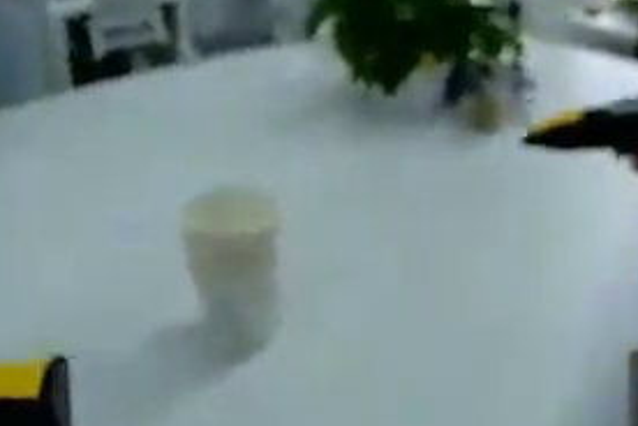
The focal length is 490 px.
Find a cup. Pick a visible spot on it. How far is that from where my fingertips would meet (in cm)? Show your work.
Where the fingertips would meet: at (329, 341), depth ≈ 12.4 cm
Cup: at (232, 223), depth ≈ 35.7 cm
Forward = object depth − fingertip depth = 35.7 − 12.4 = 23.3 cm
Right of the fingertips ≈ -7.7 cm
Down from the fingertips ≈ 0.3 cm
Straight-line distance = √(forward² + right² + down²) = √(23.3² + (-7.7)² + 0.3²) = 24.5 cm
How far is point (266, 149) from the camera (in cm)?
74.0
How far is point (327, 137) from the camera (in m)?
0.798
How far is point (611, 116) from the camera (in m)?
0.317
